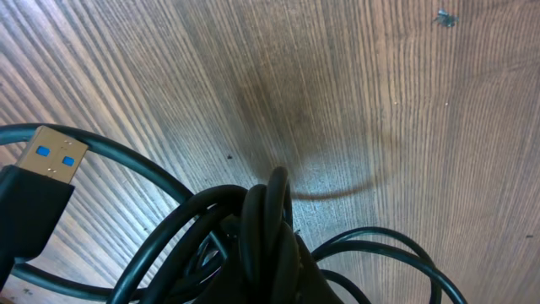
Between the spot at pixel (63, 138) and the spot at pixel (67, 120), the nearer to the camera turns out to be the spot at pixel (63, 138).
From the lens, the spot at pixel (55, 23) is about 12.7 cm away.
Relative to the camera, the spot at pixel (406, 143) sits at a depth of 18.1 cm.
The distance separating the spot at pixel (63, 138) and the spot at pixel (110, 108) is roughly 6.2 cm.
The spot at pixel (463, 182) and the spot at pixel (408, 26) are 13.3 cm apart.
The depth of the spot at pixel (110, 108) is 15.3 cm.
